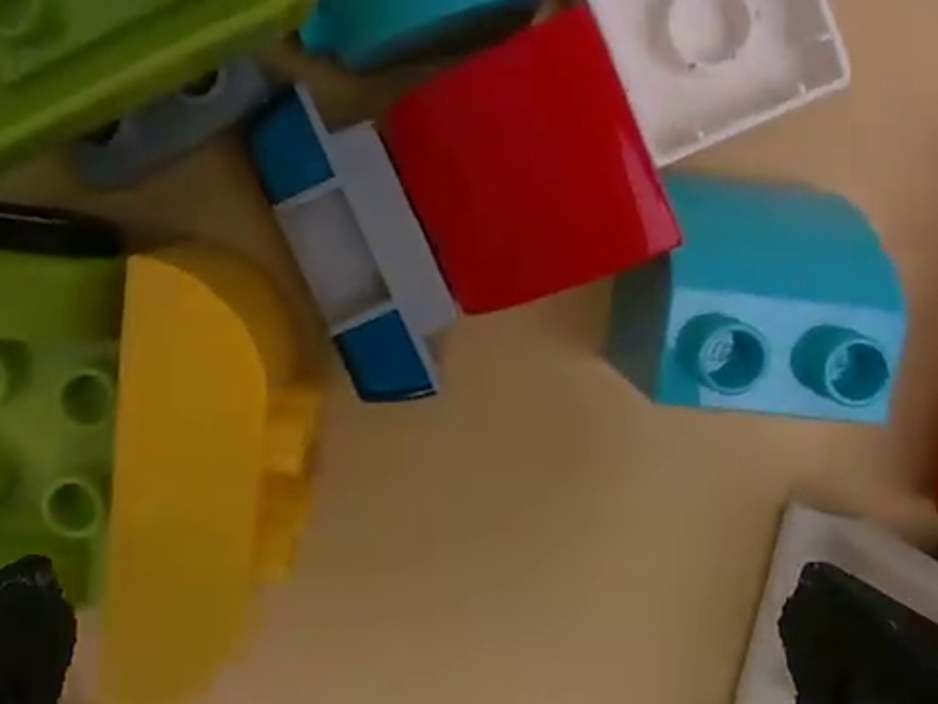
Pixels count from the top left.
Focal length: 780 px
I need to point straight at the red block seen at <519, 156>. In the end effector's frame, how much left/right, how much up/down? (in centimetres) right 1.2cm, then up 4.8cm
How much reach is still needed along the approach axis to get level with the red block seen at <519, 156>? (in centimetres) about 3.0cm
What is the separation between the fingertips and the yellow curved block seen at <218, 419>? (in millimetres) about 35mm
